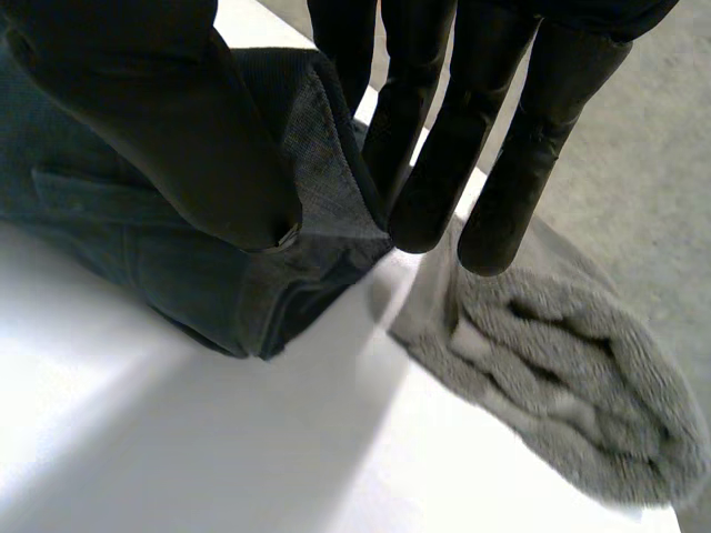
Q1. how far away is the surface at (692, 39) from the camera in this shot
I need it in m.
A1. 0.499 m

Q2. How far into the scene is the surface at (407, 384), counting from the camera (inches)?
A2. 9.2 in

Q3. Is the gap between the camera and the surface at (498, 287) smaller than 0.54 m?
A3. Yes

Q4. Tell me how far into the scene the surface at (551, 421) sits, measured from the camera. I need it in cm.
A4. 24.4 cm

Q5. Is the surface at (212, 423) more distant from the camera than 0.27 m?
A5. No

